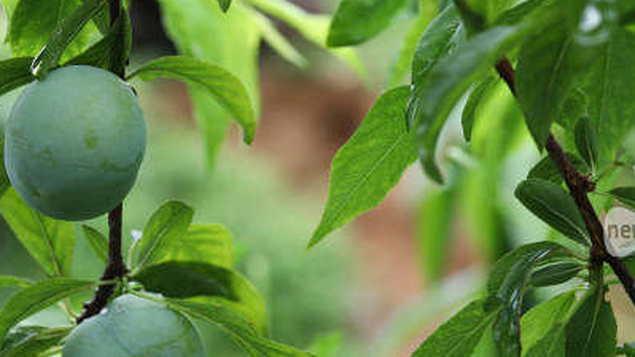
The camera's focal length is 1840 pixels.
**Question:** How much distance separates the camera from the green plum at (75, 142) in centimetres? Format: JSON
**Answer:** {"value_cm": 47.3}

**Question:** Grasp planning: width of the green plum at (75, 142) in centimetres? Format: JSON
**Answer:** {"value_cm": 4.0}

